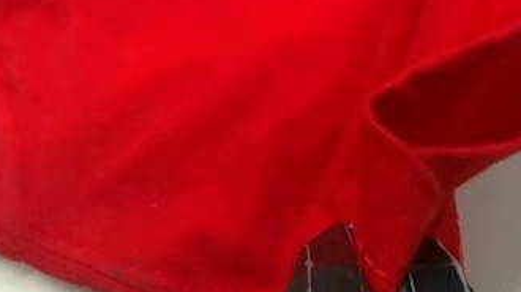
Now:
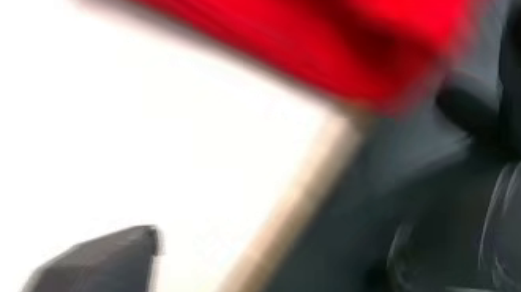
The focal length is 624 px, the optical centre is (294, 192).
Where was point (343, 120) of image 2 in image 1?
out of view
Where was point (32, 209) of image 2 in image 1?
out of view
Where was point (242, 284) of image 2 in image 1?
out of view
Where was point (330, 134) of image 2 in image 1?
out of view
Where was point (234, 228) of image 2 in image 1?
out of view
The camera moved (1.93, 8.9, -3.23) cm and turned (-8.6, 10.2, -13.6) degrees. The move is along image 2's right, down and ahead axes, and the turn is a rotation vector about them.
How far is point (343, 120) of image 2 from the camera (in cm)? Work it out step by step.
Match in image 1: out of view, so can't triangulate
Estimated depth ≈ 16.5 cm
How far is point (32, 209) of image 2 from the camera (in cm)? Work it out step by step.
Match in image 1: out of view, so can't triangulate
Estimated depth ≈ 16.1 cm
